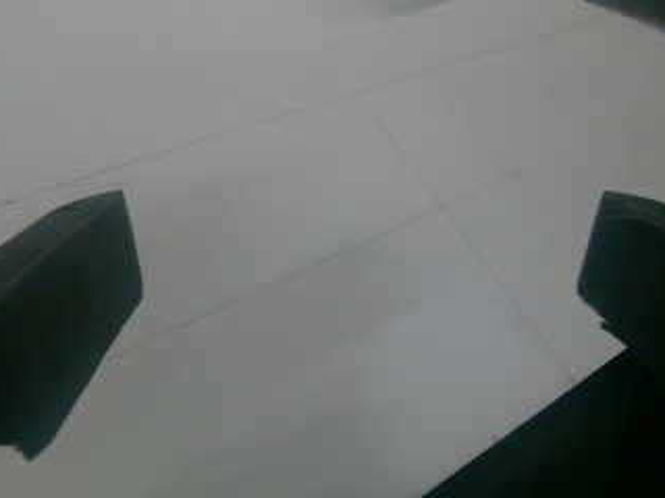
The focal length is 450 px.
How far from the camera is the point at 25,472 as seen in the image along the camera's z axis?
0.530 ft

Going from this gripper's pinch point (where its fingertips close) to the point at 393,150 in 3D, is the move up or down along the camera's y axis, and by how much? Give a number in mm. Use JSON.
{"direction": "up", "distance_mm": 53}

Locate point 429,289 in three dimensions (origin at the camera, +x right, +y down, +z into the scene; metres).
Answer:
(0.047, 0.020, 0.222)

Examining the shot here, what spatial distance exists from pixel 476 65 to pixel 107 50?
0.237 metres

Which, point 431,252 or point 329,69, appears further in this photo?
point 329,69

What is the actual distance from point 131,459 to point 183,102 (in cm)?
18.5

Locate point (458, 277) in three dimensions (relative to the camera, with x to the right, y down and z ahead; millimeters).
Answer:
(63, 14, 228)

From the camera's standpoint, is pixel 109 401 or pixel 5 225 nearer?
pixel 109 401

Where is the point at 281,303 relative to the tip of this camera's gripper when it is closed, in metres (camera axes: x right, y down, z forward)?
(-0.028, 0.030, 0.099)

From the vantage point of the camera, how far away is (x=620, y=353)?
0.221 meters

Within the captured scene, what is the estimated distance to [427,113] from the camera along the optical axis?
0.919ft

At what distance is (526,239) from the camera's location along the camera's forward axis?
0.805 ft

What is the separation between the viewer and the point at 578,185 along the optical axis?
27.0 centimetres

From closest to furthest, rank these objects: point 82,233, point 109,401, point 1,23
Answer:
point 82,233 → point 109,401 → point 1,23

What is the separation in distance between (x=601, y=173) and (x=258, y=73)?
0.720 feet

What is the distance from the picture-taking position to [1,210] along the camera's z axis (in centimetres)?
20.7

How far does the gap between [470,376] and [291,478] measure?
0.090 meters

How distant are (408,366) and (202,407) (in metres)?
0.090

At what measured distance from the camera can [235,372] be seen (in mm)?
189

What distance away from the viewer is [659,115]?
31.2cm

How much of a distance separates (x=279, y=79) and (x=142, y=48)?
84mm

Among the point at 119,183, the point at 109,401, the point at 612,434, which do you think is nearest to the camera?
the point at 109,401

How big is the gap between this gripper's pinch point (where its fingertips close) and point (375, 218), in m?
0.131

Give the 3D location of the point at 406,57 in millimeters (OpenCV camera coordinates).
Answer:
(50, -129, 303)

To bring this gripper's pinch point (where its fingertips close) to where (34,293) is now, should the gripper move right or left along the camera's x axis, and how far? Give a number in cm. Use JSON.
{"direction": "left", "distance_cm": 4.5}

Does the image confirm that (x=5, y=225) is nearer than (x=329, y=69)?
Yes

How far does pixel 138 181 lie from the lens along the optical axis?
226mm
